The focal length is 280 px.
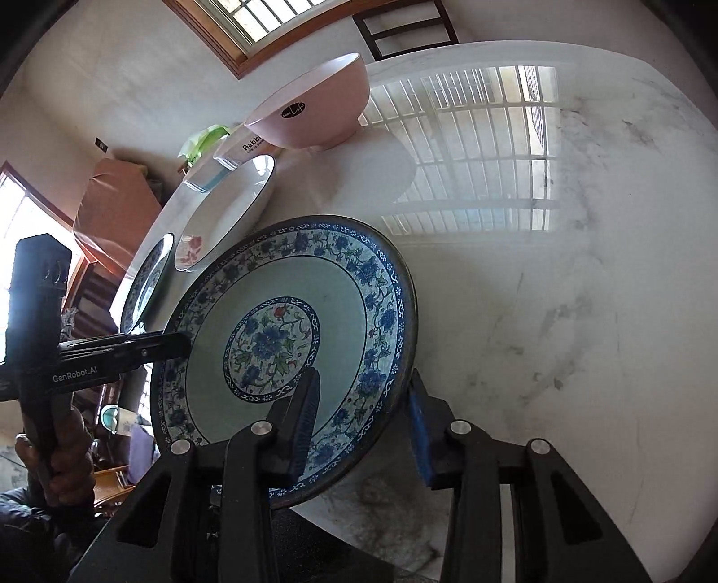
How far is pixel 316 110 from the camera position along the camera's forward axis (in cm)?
19.1

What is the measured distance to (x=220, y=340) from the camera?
0.588 feet

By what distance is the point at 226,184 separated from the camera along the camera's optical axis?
30.9 centimetres

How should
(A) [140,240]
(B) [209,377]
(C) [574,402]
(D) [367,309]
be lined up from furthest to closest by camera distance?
1. (A) [140,240]
2. (B) [209,377]
3. (D) [367,309]
4. (C) [574,402]

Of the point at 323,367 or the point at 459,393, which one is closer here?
the point at 459,393

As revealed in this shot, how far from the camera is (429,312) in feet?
0.436

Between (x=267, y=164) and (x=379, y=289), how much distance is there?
0.741ft

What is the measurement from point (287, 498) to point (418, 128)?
27.8 centimetres

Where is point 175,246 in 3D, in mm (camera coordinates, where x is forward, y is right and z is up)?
(387, -309, 99)

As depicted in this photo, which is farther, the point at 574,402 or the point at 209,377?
the point at 209,377

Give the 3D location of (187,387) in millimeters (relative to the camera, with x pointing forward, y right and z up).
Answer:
(159, -118, -57)

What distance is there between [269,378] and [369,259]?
0.088 metres

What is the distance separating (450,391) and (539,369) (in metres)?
0.041

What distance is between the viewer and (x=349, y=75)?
17.8cm

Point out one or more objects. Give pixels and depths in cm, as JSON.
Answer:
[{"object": "blue-and-white floral plate", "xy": [269, 340], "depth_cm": 16.4}]

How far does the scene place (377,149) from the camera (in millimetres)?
221

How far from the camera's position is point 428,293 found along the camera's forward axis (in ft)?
0.450

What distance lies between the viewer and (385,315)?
12.7 centimetres
